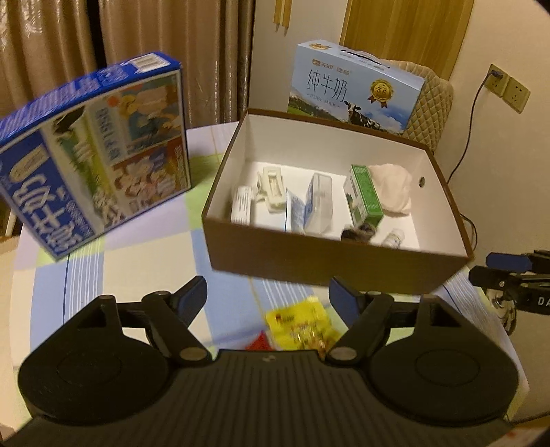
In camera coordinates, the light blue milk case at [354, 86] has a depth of 450 millimeters.
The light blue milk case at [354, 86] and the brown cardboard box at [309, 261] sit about 378 millimeters from each other.
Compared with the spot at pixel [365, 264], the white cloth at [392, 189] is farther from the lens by 131 millimeters.
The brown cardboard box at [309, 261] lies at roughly 288 millimeters from the camera.
